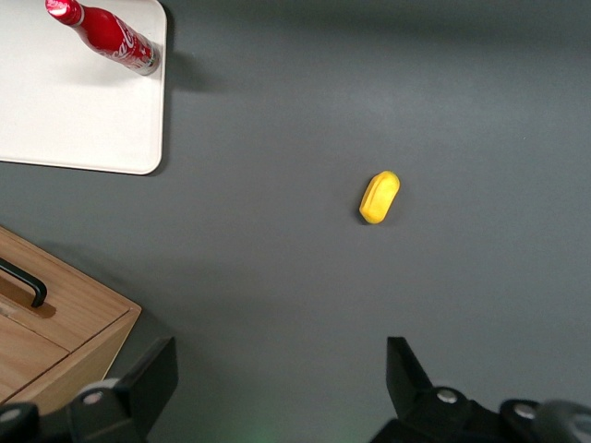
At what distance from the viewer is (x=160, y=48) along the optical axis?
54.2 cm

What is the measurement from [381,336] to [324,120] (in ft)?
1.229

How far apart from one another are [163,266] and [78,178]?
7.81 inches

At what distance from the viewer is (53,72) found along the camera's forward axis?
0.552m

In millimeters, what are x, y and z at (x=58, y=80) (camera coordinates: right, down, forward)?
(-379, -222, 554)

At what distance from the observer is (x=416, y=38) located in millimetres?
535

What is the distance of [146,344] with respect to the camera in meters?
0.622

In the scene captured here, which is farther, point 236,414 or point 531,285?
point 236,414

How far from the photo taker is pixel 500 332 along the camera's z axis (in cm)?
60.7

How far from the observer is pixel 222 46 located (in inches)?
21.31

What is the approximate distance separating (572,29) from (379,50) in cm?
29.0

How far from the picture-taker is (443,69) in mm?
542

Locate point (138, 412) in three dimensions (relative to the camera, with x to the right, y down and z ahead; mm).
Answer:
(-50, 59, 109)

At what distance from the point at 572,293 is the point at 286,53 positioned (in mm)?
613

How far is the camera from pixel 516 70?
54.1cm

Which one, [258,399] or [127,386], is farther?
[258,399]

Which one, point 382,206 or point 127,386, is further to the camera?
point 382,206
